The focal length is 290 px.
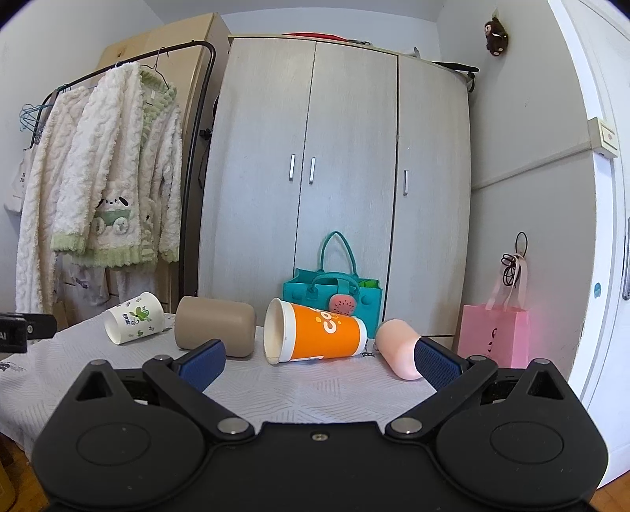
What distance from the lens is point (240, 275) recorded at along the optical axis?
1.013 m

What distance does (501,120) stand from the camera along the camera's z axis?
0.833 metres

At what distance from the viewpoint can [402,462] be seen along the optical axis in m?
0.044

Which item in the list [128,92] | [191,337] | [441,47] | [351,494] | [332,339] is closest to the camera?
[351,494]

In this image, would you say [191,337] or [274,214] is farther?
[274,214]

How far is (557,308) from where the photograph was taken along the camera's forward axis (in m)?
0.574

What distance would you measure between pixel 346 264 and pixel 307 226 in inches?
7.52

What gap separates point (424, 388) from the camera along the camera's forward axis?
33.4 centimetres

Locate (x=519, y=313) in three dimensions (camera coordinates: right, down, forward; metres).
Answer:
(0.541, 0.105, 0.649)

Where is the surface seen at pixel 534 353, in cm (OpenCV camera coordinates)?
(60.8, 22.1, 63.7)

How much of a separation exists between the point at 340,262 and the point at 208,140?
0.869m

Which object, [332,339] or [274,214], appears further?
[274,214]

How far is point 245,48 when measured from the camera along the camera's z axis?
0.887m

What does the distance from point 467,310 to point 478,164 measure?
0.622 metres

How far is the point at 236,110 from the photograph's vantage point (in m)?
0.931

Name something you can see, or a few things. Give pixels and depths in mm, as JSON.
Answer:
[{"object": "pink cup", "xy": [396, 347], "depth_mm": 368}, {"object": "grey wardrobe", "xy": [335, 177], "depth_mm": 1004}, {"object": "tan cup", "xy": [215, 326], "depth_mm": 354}, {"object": "pink bag", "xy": [494, 335], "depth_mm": 772}, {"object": "orange paper cup", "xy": [315, 335], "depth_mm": 373}]

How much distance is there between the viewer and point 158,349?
351mm

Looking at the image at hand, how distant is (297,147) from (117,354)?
0.891 meters
